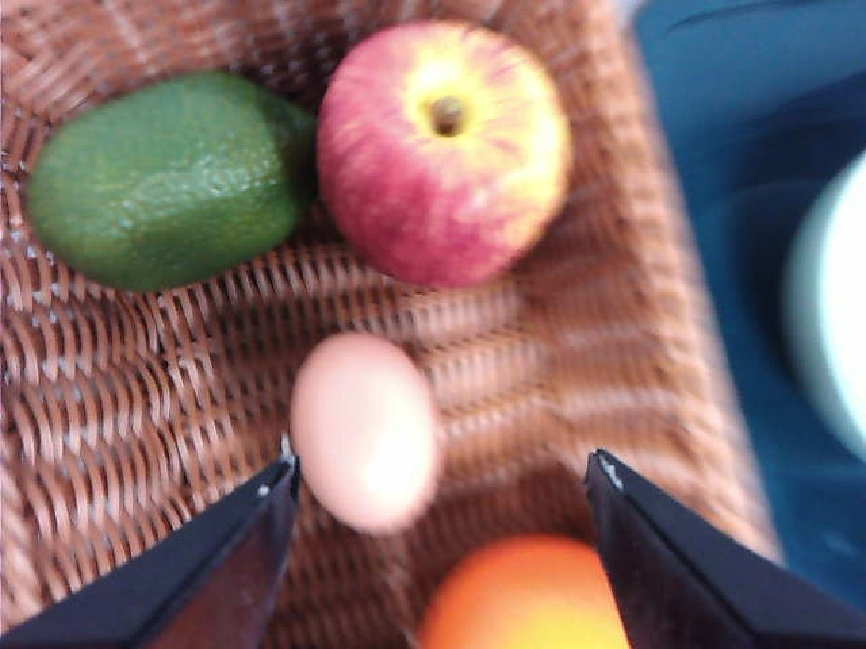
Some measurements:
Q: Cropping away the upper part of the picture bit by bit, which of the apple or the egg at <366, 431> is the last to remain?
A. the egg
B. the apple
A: A
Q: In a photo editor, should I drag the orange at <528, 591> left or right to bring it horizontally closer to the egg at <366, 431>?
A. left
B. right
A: A
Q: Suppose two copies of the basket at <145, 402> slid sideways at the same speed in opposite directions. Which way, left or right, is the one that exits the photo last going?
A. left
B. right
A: B
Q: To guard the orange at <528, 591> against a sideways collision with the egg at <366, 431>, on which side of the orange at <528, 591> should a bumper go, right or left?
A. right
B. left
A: B
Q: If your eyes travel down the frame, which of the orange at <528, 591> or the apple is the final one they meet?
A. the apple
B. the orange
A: B
